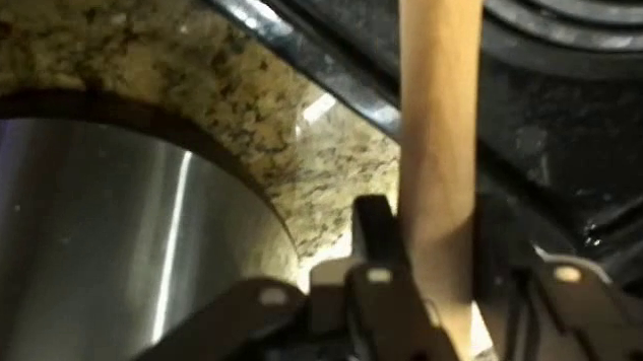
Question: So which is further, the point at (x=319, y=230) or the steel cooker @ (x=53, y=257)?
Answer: point at (x=319, y=230)

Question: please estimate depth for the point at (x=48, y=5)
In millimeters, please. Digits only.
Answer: 336

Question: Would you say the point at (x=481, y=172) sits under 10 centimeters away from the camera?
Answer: no

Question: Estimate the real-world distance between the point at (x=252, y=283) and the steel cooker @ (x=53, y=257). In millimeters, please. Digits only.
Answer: 185

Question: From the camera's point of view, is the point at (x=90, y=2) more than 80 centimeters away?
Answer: no

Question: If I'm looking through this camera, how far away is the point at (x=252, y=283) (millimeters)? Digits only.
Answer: 122

